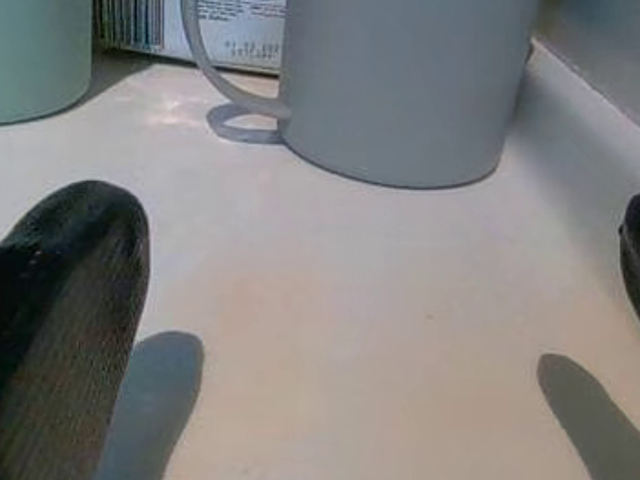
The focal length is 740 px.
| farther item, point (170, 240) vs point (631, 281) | Point (170, 240). |
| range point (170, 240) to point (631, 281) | 11.3cm. |
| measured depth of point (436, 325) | 16.0cm. |
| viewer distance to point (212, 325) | 15.2cm. |
